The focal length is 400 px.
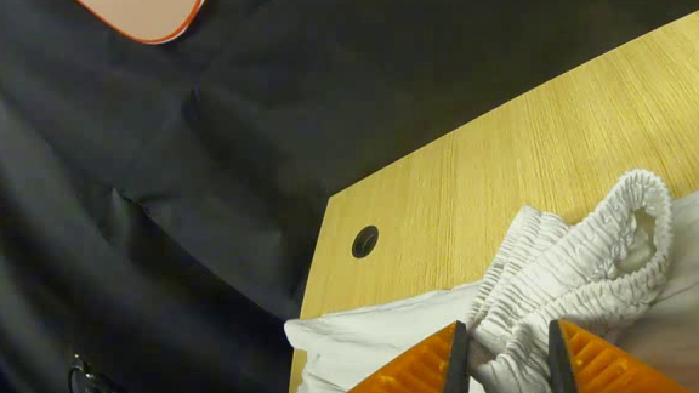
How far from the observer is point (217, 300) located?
93.8 centimetres

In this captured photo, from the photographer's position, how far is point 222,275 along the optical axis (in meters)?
0.885

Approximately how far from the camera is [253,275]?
0.896 meters

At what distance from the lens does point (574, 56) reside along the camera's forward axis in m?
0.449

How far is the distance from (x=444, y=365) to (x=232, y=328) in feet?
3.330

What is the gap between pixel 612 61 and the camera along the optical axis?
1.310ft

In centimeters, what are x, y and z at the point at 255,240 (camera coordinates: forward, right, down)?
(84.0, -20.7, 10.4)

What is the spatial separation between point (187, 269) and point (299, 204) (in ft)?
1.168

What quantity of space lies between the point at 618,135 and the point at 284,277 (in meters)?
0.763

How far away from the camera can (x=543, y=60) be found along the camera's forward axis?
0.474 metres

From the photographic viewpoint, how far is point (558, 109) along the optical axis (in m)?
0.442

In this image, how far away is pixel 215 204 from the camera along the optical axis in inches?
30.63

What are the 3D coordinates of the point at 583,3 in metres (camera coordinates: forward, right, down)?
(0.385, 0.273, -0.285)

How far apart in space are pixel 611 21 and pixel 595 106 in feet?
0.477

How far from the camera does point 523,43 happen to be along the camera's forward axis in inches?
18.23

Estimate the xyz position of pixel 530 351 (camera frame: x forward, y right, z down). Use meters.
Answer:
(0.123, 0.061, 0.064)
